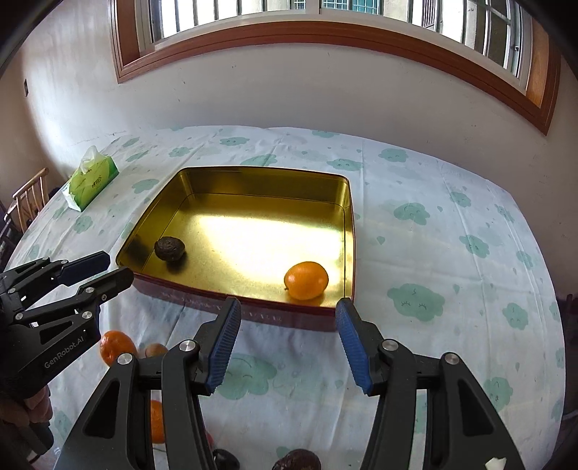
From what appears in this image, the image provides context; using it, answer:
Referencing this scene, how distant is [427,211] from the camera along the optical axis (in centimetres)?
29.5

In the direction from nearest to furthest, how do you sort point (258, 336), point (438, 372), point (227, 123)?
point (438, 372)
point (258, 336)
point (227, 123)

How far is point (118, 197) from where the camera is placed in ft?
1.10

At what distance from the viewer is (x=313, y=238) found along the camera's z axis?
0.26m

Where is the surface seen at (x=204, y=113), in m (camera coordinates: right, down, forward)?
(-0.276, -0.437, 0.605)

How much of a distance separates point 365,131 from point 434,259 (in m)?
0.43

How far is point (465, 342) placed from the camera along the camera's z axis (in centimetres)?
16.8

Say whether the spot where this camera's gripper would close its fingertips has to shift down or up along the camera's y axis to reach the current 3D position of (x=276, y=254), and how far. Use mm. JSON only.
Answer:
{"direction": "up", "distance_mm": 26}

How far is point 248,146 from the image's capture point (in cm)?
41.7

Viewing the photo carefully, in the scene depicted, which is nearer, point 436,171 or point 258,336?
point 258,336

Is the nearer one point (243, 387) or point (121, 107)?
point (243, 387)

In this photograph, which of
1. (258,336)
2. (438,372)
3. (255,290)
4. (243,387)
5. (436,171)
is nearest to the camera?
(438,372)

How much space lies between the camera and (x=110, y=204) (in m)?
0.32

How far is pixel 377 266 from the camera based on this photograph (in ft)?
0.77

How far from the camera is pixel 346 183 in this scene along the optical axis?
0.25 metres

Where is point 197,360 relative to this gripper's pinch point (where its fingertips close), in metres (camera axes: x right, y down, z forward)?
(-0.034, 0.006, -0.059)

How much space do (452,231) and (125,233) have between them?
1.620ft

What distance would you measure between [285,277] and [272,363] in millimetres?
79

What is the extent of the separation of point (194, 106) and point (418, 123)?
2.247 feet

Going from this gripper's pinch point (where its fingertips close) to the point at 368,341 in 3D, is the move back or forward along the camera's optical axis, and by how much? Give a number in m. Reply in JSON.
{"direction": "back", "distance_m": 0.051}

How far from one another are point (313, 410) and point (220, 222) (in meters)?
0.24

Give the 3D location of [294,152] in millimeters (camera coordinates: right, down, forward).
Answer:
(13, -176, 396)

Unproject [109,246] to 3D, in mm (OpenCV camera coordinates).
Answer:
(-270, 1, 257)

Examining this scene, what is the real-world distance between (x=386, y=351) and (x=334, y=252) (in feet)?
0.60

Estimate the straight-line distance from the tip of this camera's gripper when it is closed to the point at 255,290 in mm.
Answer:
97

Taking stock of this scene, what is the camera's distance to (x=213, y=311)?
197mm

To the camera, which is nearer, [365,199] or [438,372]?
[438,372]
